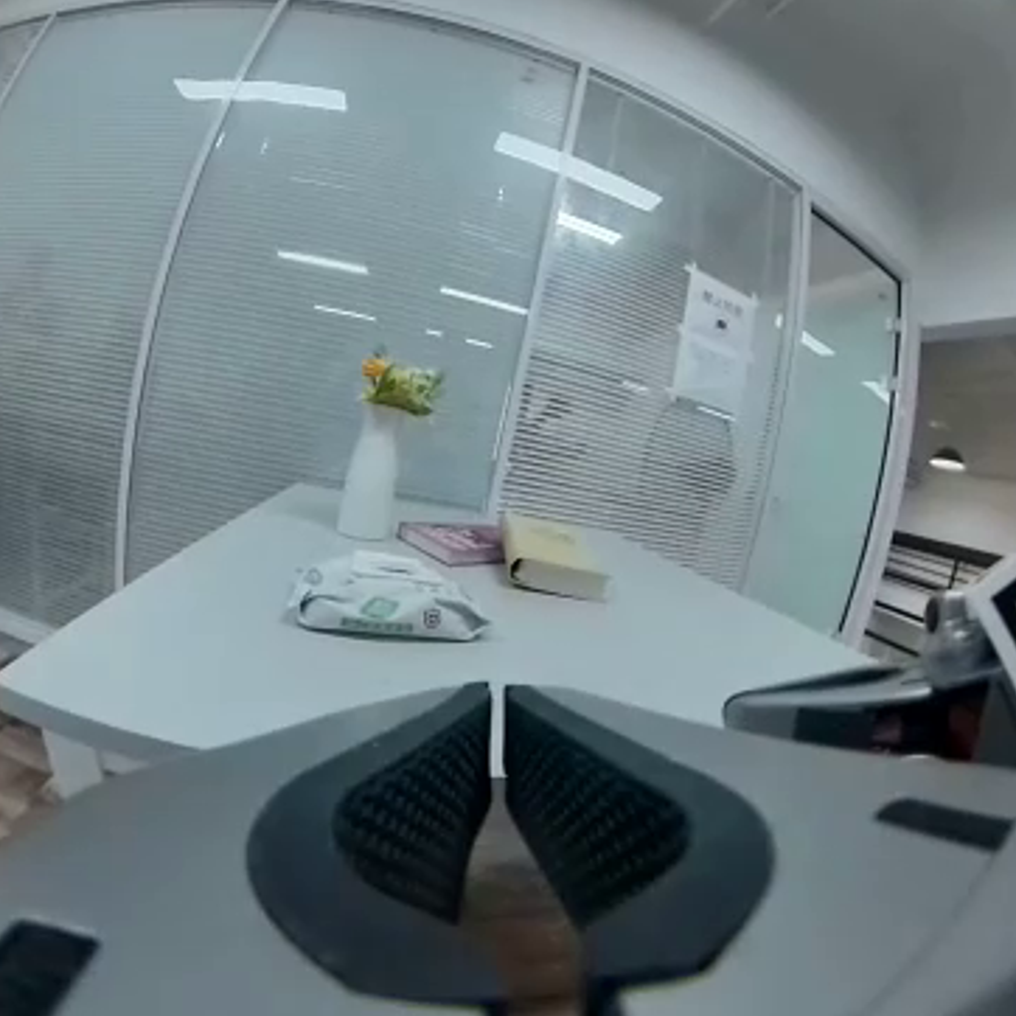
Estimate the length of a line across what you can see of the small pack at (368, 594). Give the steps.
Real size ≈ 17.3 cm
Edge pixels: (293, 591), (467, 598)
Size in pixels = sqrt((467 - 293)^2 + (598 - 591)^2) = 174 px
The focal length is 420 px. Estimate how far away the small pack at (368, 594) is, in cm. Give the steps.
Depth = focal length * real size / size in pixels = 420 * 17.3 / 174 = 41.8 cm
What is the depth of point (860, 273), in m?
1.66
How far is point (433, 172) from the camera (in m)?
1.13
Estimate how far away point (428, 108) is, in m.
1.10
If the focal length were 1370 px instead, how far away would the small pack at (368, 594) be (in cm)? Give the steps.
Depth = focal length * real size / size in pixels = 1370 * 17.3 / 174 = 136.2 cm
